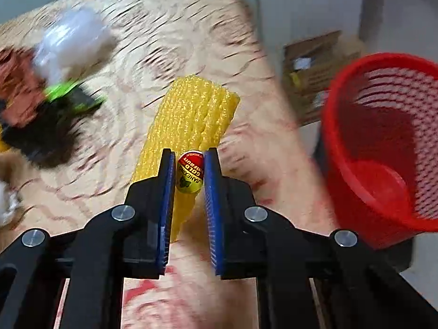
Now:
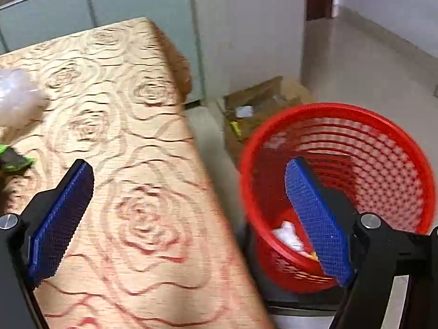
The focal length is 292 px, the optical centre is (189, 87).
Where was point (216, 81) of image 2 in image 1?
[276, 30]
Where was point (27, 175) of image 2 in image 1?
[97, 115]
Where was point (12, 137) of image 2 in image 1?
[79, 77]
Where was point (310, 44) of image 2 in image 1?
[366, 2]
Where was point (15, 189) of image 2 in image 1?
[83, 130]
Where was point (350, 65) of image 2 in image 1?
[405, 26]
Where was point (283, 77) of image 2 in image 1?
[341, 32]
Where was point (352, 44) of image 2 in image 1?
[408, 6]
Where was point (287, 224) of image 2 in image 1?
hidden
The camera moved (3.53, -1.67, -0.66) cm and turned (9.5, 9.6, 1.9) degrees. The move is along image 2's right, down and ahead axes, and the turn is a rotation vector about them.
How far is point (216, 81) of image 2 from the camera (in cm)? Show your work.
In image 1: (276, 30)
Lens distortion: small
With the camera's turn undone = (276, 30) rotated by (-9.5, -9.6, -1.9) degrees = (223, 78)
Disparity in x = 223 - 216 = 7 px, too small to triangulate
Depth ≈ 114.1 cm
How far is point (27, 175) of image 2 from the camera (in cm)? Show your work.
In image 1: (97, 115)
Lens distortion: too large to triangulate
Depth ≈ 27.1 cm
